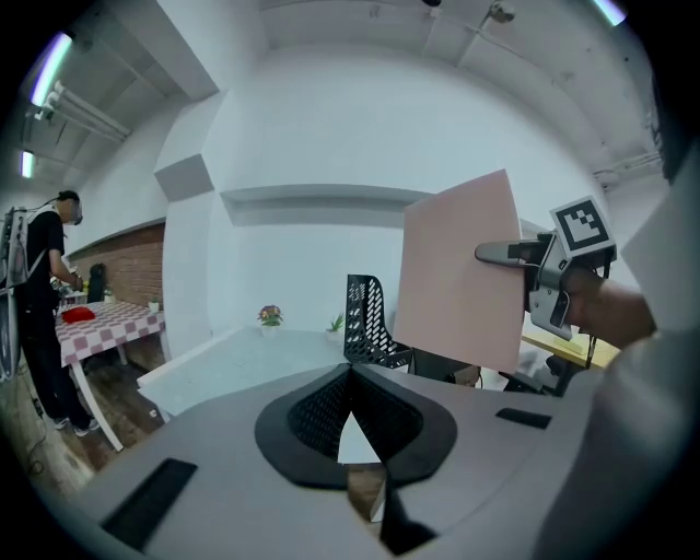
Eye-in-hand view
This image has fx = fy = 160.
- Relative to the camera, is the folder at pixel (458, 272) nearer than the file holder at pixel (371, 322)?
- yes
